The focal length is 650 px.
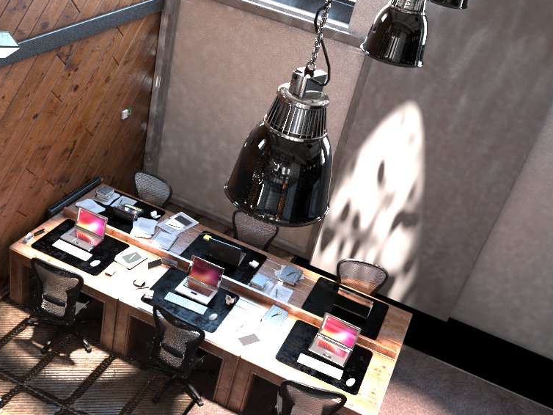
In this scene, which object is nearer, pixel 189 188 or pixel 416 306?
pixel 416 306

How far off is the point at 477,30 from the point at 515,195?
203 cm

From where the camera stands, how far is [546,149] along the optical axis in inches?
289

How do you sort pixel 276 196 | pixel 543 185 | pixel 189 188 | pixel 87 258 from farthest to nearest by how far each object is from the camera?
pixel 189 188 > pixel 543 185 > pixel 87 258 > pixel 276 196

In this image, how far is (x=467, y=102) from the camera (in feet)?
23.3

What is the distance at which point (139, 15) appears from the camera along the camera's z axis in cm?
766

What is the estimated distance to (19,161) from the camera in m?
6.56

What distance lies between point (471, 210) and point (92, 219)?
4.32 metres

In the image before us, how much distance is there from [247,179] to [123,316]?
4.40 meters

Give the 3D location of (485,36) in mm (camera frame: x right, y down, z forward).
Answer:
(2114, -1731, 6766)

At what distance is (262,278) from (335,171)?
195cm

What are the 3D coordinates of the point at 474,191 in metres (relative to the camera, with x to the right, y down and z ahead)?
(2.24, -0.18, 7.50)

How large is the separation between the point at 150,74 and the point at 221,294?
3.35 metres

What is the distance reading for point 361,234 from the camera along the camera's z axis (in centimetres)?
826

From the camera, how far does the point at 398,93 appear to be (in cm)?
733

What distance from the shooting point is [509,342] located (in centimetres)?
852

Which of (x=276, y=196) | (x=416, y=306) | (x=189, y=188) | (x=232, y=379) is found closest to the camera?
(x=276, y=196)

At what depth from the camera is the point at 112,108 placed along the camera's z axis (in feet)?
26.1

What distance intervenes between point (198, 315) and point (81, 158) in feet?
8.43

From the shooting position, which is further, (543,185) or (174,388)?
(543,185)

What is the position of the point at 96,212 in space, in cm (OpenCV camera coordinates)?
(-213, 6, 759)

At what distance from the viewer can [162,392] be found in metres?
6.42

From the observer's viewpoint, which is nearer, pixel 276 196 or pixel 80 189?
pixel 276 196
